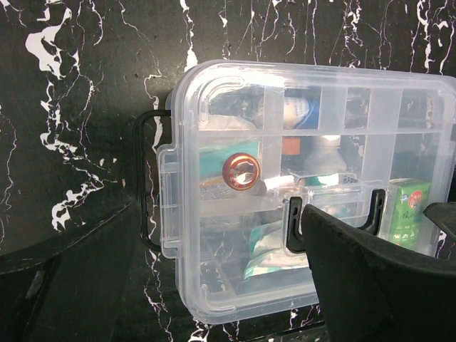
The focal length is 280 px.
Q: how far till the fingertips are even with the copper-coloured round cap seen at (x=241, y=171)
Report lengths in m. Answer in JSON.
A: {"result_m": 0.03}
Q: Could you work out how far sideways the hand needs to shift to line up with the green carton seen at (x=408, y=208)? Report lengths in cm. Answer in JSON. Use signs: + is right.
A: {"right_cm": 15}
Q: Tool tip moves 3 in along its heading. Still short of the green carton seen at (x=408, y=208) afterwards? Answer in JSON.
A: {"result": false}
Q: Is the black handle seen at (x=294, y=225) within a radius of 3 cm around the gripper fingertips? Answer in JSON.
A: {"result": false}
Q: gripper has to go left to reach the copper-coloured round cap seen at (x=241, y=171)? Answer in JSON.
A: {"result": false}
